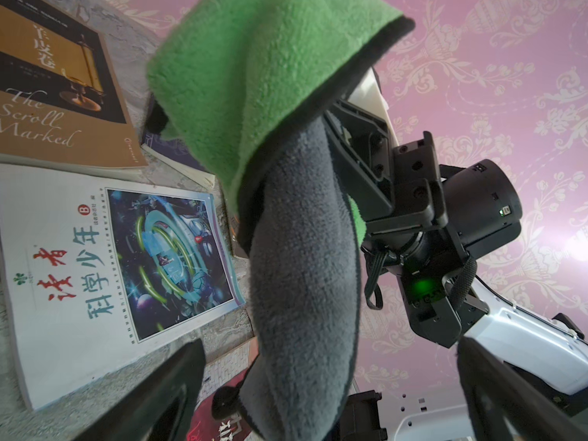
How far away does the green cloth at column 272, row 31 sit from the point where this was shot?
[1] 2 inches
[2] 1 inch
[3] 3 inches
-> [3]
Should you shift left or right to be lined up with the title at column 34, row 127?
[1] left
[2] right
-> [1]
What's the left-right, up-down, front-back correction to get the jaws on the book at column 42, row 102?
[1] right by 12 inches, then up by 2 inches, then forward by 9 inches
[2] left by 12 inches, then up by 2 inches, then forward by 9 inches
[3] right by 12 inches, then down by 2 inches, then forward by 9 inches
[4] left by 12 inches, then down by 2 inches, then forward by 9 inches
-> [2]
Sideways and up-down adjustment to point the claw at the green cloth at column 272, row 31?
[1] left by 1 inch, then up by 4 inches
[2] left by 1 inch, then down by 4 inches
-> [1]
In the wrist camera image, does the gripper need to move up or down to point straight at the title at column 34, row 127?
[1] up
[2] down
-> [1]
